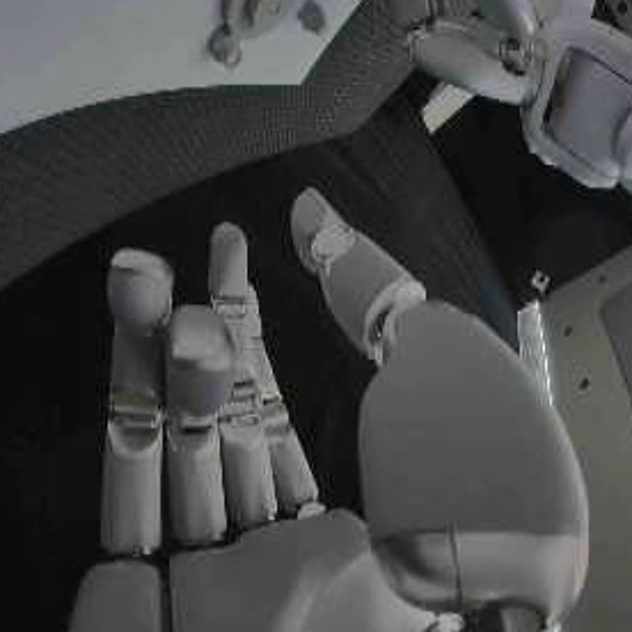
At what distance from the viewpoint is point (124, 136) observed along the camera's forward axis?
190 mm

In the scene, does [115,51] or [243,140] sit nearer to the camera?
[115,51]

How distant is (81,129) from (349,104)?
0.489 meters

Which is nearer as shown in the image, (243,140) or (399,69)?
(243,140)

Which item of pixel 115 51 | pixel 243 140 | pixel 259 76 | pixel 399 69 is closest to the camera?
pixel 115 51

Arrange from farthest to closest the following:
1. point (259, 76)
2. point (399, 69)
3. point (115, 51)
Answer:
point (399, 69)
point (259, 76)
point (115, 51)

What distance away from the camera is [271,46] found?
0.771 feet

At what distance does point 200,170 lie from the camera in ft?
1.091

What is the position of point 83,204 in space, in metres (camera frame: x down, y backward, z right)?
(-0.074, -0.203, -0.187)

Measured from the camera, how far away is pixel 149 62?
15.5cm

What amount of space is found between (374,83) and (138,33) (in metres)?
0.503

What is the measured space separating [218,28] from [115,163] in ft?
0.373

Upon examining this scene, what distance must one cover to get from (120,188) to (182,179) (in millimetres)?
91

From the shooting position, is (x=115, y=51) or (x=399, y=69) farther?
(x=399, y=69)

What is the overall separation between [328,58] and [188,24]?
8.97 inches

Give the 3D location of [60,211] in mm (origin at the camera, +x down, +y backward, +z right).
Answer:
(-66, -183, -194)

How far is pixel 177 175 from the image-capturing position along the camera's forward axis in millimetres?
298

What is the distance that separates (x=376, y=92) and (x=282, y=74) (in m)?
0.375

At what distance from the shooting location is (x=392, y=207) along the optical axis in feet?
6.454

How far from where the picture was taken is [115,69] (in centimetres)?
13.8

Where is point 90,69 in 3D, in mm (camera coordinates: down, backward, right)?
(-109, -123, -124)

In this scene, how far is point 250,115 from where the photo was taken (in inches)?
12.57

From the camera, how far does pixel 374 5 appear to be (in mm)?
284
